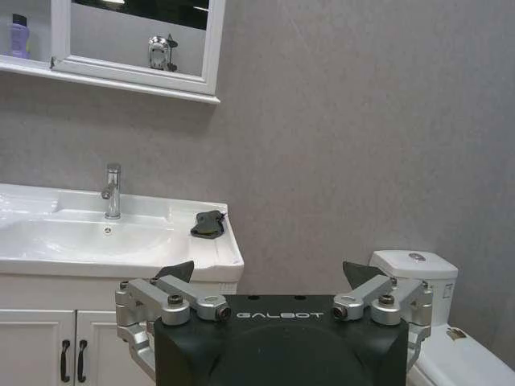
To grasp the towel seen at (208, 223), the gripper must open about 9.1 cm.
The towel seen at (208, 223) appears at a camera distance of 98.5 cm.
